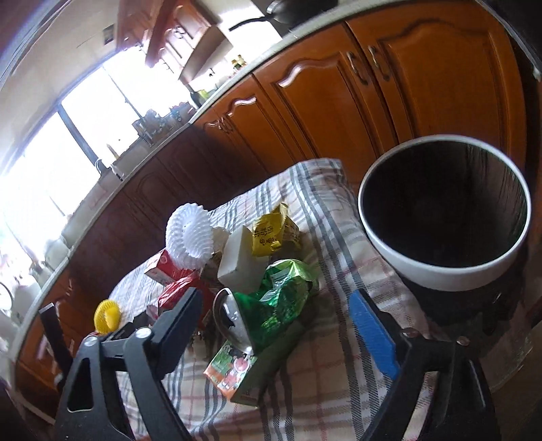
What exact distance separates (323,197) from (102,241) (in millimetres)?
1612

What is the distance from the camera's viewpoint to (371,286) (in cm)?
15.4

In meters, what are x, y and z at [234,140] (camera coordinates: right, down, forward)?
(-0.248, -0.565, 1.174)

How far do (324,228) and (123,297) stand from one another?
60.6cm

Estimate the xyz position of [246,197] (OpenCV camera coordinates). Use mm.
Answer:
(-58, -72, 416)

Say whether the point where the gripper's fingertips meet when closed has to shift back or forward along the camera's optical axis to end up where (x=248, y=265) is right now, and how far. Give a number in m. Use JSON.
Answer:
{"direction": "forward", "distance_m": 0.088}

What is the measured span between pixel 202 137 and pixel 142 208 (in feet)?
2.295

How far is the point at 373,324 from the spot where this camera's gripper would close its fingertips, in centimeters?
6.6

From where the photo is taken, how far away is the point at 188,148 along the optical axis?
4.588ft

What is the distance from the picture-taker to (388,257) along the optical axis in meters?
0.160

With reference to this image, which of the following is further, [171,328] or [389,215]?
[389,215]

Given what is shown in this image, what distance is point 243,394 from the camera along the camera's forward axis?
12.7 cm

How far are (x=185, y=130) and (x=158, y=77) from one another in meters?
1.062

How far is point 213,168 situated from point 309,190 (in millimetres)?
1444

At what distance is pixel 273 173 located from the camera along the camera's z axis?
122.0 cm

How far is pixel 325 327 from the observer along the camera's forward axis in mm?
155

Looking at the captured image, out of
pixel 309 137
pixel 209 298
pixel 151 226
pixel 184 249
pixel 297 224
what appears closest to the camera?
pixel 209 298

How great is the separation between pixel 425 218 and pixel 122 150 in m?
2.237

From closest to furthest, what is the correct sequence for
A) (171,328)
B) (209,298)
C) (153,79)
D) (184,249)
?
(171,328)
(209,298)
(184,249)
(153,79)

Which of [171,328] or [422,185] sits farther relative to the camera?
[422,185]

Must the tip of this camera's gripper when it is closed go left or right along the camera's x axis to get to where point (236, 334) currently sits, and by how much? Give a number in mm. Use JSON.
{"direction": "left", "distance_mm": 31}

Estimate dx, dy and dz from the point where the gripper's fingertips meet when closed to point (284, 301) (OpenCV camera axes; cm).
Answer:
(0.5, 1.4, 1.8)

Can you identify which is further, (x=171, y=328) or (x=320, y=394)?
(x=320, y=394)

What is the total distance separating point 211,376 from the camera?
0.143m

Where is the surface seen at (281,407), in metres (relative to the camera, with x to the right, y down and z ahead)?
(0.005, 0.140, 0.124)

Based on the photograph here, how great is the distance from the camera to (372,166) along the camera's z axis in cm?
23.6

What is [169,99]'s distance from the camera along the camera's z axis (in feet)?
5.395
